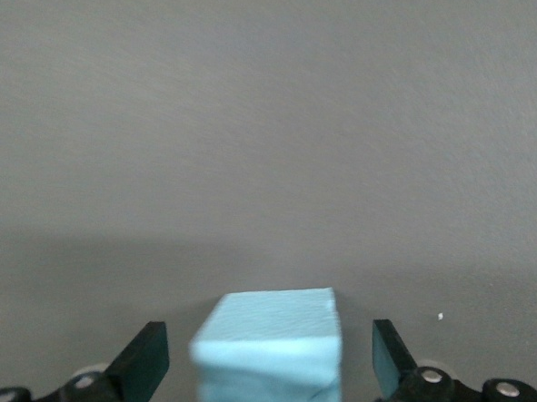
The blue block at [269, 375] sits 2.9 cm from the gripper's fingertips.
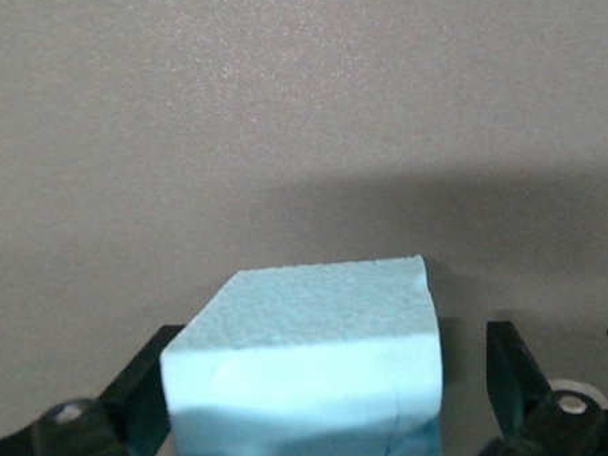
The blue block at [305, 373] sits 6.5 cm from the gripper's fingertips.
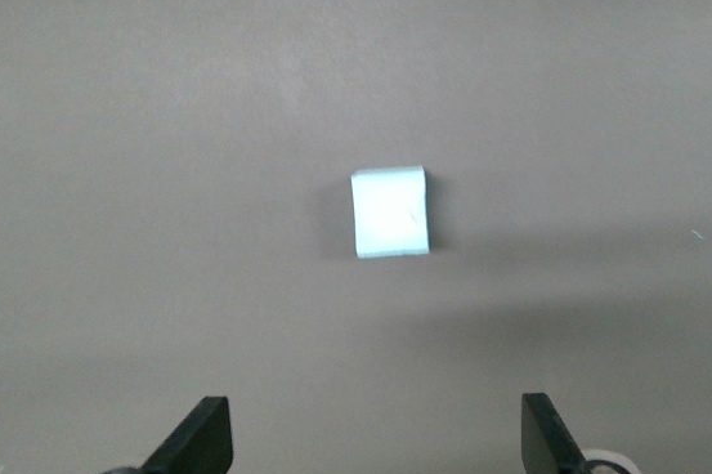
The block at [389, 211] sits 25.9 cm from the gripper's fingertips.
